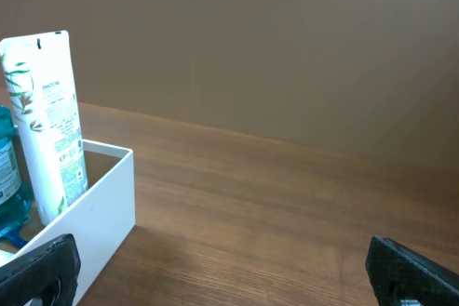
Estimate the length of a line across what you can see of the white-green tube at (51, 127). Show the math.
Actual size ≈ 5.1 cm
Edge pixels: (19, 132), (79, 124)
Size in the image = √((79 − 19)² + (132 − 124)²) = 61 px
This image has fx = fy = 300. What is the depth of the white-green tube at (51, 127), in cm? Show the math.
Distance = focal length × actual size ÷ size in the image = 300 × 5.1 ÷ 61 = 25.1 cm
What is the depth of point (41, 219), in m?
0.298
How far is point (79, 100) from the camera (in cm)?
68.7
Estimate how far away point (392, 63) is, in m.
0.526
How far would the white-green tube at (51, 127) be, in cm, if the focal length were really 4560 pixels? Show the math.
Distance = focal length × actual size ÷ size in the image = 4560 × 5.1 ÷ 61 = 381.2 cm
